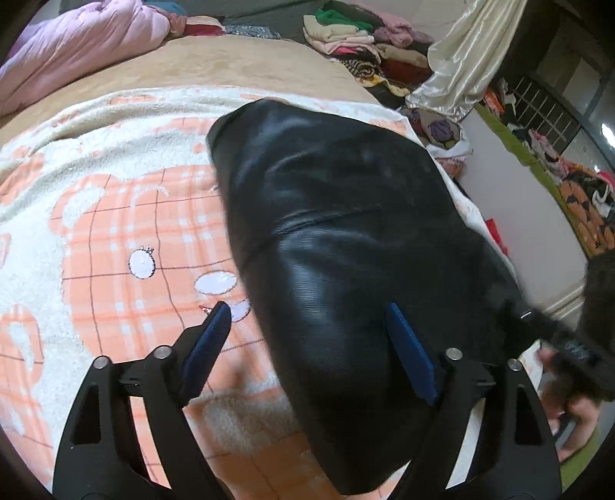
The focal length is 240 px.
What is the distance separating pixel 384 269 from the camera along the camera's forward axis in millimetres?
127

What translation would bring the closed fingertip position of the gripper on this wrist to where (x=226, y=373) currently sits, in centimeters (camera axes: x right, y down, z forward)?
(-5.8, 5.7, 1.4)

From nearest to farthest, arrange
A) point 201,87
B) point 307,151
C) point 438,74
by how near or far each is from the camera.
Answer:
1. point 307,151
2. point 201,87
3. point 438,74

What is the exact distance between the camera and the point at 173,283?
16.8 centimetres

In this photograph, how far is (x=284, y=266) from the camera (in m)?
0.121

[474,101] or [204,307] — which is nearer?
[204,307]

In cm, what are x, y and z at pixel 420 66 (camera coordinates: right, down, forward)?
(78.8, -125.8, 116.7)

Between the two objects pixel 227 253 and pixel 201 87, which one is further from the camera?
pixel 201 87

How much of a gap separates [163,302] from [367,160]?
19.2 centimetres

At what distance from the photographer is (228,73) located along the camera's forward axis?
0.466 meters

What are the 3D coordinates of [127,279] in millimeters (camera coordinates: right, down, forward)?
(-149, 28, 153)

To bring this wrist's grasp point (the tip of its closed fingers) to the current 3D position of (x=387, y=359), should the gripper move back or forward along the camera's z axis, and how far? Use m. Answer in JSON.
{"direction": "back", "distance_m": 0.031}

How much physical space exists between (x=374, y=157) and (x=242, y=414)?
8.45 inches

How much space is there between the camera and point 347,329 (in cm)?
10.7

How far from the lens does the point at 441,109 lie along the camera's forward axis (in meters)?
1.259

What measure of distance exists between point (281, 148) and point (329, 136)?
0.039 meters

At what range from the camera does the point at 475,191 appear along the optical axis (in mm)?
1362

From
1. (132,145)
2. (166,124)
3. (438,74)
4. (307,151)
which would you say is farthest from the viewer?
(438,74)

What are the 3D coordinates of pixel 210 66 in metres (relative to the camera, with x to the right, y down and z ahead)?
(-0.273, -0.500, 0.478)

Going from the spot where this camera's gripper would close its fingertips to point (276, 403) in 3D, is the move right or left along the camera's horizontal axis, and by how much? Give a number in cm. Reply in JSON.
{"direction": "left", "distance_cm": 2.2}

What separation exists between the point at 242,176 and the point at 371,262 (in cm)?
10.3

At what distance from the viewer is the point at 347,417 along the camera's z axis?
0.089 metres

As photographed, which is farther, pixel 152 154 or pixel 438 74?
pixel 438 74

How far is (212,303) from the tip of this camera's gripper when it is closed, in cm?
8.6

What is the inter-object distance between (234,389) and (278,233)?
11.4 cm

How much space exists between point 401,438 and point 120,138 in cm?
40.4

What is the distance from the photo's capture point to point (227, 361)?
0.492 feet
